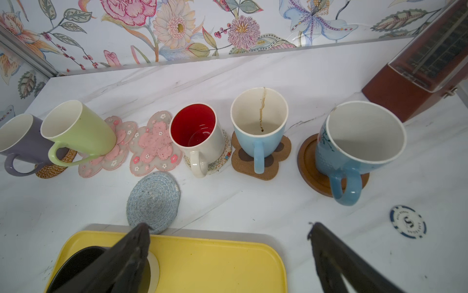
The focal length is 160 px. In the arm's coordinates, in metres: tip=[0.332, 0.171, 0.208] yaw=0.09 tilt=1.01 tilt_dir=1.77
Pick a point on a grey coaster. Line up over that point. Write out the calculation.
Grey coaster: pixel (155, 194)
Going straight down, the gripper lands at: (248, 237)
Offset right in the image ~ -0.173 m
Offset up in the image ~ 0.070 m
Image right, in the arm's axes = (cos(yaw), sin(yaw)) = (cos(0.09), sin(0.09)) = (0.996, 0.090)
Image up, in the arm's axes = (-sin(yaw), cos(yaw)) = (-0.090, 0.996)
Move = offset right * image right + offset up * image up = -0.173 * (0.996, 0.090) + 0.070 * (-0.090, 0.996) = (-0.179, 0.054) m
Target = tip + move = (0.332, 0.171) + (-0.179, 0.054) = (0.153, 0.225) m
Distance to move = sqrt((-0.179)**2 + 0.054**2) = 0.187 m
Lined up before moving (within 0.02 m)? 0.187 >= 0.02, so no
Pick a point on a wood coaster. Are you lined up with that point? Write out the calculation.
Wood coaster: pixel (317, 180)
Going straight down, the gripper lands at: (248, 237)
Offset right in the image ~ 0.122 m
Offset up in the image ~ 0.076 m
Image right, in the arm's axes = (cos(yaw), sin(yaw)) = (cos(0.09), sin(0.09)) = (0.996, 0.090)
Image up, in the arm's axes = (-sin(yaw), cos(yaw)) = (-0.090, 0.996)
Move = offset right * image right + offset up * image up = 0.122 * (0.996, 0.090) + 0.076 * (-0.090, 0.996) = (0.115, 0.087) m
Target = tip + move = (0.332, 0.171) + (0.115, 0.087) = (0.447, 0.258) m
Distance to move = sqrt(0.115**2 + 0.087**2) = 0.144 m
Lined up (within 0.02 m)? 0.144 >= 0.02, so no
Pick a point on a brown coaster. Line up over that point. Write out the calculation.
Brown coaster: pixel (242, 161)
Going straight down, the gripper lands at: (248, 237)
Offset right in the image ~ -0.001 m
Offset up in the image ~ 0.120 m
Image right, in the arm's axes = (cos(yaw), sin(yaw)) = (cos(0.09), sin(0.09)) = (0.996, 0.090)
Image up, in the arm's axes = (-sin(yaw), cos(yaw)) = (-0.090, 0.996)
Move = offset right * image right + offset up * image up = -0.001 * (0.996, 0.090) + 0.120 * (-0.090, 0.996) = (-0.012, 0.119) m
Target = tip + move = (0.332, 0.171) + (-0.012, 0.119) = (0.320, 0.290) m
Distance to move = sqrt((-0.012)**2 + 0.119**2) = 0.120 m
Lined up before moving (within 0.02 m)? 0.120 >= 0.02, so no
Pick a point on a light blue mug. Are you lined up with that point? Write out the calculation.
Light blue mug: pixel (361, 138)
Going straight down, the gripper lands at: (248, 237)
Offset right in the image ~ 0.179 m
Offset up in the image ~ 0.114 m
Image right, in the arm's axes = (cos(yaw), sin(yaw)) = (cos(0.09), sin(0.09)) = (0.996, 0.090)
Image up, in the arm's axes = (-sin(yaw), cos(yaw)) = (-0.090, 0.996)
Move = offset right * image right + offset up * image up = 0.179 * (0.996, 0.090) + 0.114 * (-0.090, 0.996) = (0.168, 0.130) m
Target = tip + move = (0.332, 0.171) + (0.168, 0.130) = (0.500, 0.301) m
Distance to move = sqrt(0.168**2 + 0.130**2) = 0.212 m
Lined up (within 0.02 m)? 0.212 >= 0.02, so no
